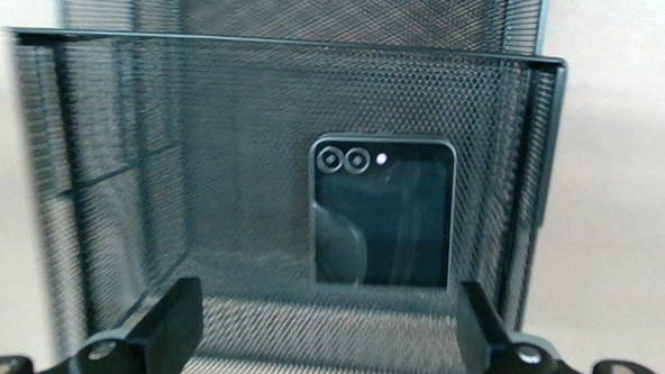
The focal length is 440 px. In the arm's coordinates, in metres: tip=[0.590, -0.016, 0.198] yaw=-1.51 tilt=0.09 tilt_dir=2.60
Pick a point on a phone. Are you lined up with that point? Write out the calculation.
Phone: pixel (380, 190)
Spot straight below the gripper: (345, 230)
Error right in the picture ≈ 0.017 m
Error up in the picture ≈ 0.021 m
Picture right, in the arm's axes = (cos(yaw), sin(yaw)) = (cos(-1.51), sin(-1.51)) = (0.061, -0.998)
Picture up, in the arm's axes = (-sin(yaw), cos(yaw)) = (0.998, 0.061)
Move = error right · picture right + error up · picture up = 0.017 · (0.061, -0.998) + 0.021 · (0.998, 0.061) = (0.022, -0.016) m
Goal = tip + move = (0.590, -0.016) + (0.022, -0.016) = (0.612, -0.032) m
Distance to move = √(0.022² + (-0.016)²) = 0.027 m
Lined up (within 0.02 m)? 0.027 ≥ 0.02, so no
